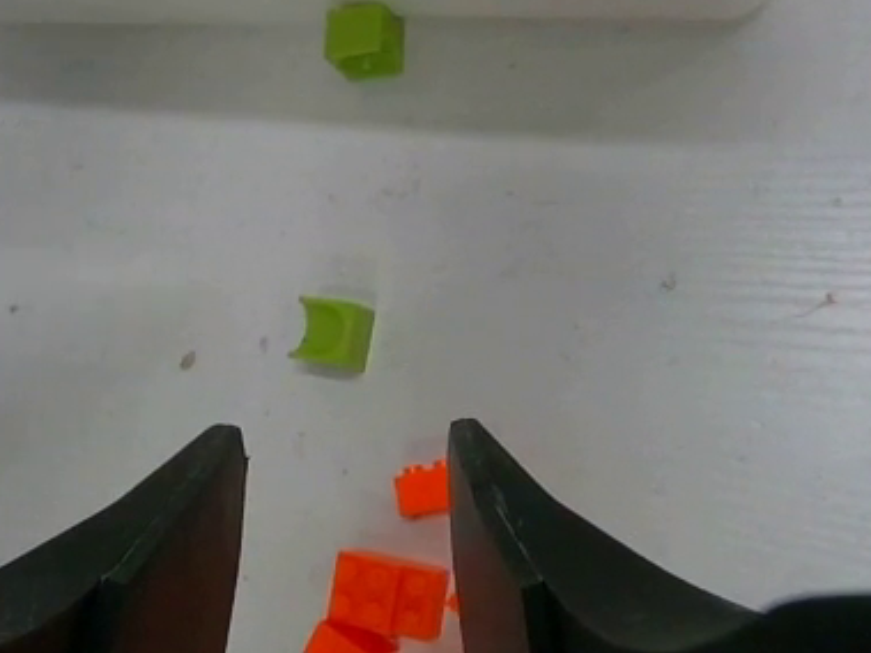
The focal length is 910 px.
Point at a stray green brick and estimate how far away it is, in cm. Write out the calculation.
Location: (364, 31)
Opposite edges: (327, 41), (403, 41)
Span in pixels = 403 - 327 = 76 px
True span ≈ 2.0 cm
Distance from the camera = focal length * true span / span in pixels = 910 * 2.0 / 76 = 23.9 cm
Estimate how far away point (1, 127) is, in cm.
30.2
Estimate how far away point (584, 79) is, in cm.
22.0
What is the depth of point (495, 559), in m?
0.09
